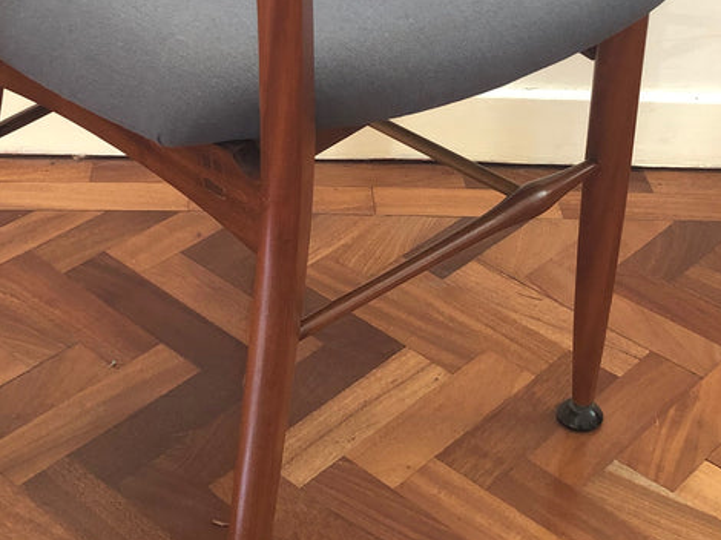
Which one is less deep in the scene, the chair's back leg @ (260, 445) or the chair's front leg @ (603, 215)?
The chair's back leg
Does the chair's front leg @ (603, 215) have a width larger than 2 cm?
Yes
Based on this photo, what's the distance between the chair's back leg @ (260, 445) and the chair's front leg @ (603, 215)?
16.3 in
